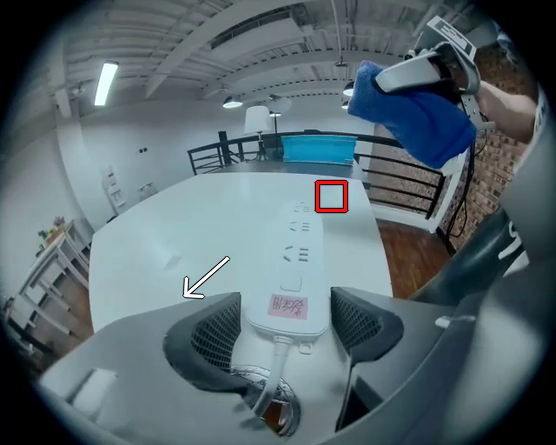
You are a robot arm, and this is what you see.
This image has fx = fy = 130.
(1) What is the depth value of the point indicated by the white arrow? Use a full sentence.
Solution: Measured from the camera, the point indicated by the white arrow is 5 inches away.
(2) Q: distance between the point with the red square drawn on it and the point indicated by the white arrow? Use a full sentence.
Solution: The direct distance between the point with the red square drawn on it and the point indicated by the white arrow works out to 12 inches.
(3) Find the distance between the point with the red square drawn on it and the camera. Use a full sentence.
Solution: The camera sees the point with the red square drawn on it at a depth of 11 inches.
